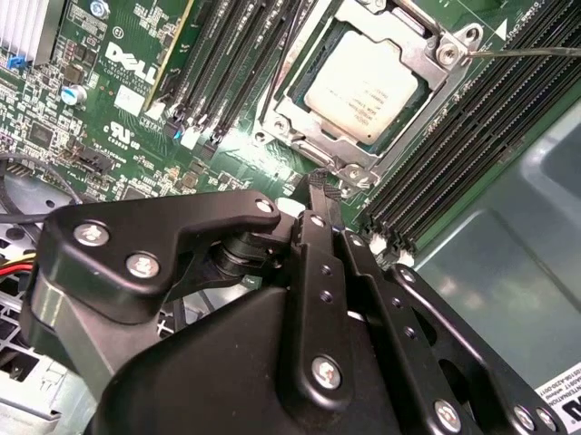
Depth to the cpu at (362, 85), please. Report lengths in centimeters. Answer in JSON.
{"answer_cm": 16.7}
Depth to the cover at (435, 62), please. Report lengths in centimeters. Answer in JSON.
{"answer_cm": 16.3}
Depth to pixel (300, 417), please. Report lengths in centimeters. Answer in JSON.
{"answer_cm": 6.1}
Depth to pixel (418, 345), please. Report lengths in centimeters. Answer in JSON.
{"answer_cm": 8.4}
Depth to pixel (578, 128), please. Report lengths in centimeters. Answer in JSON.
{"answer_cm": 17.1}
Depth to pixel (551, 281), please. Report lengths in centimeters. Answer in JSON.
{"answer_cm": 14.0}
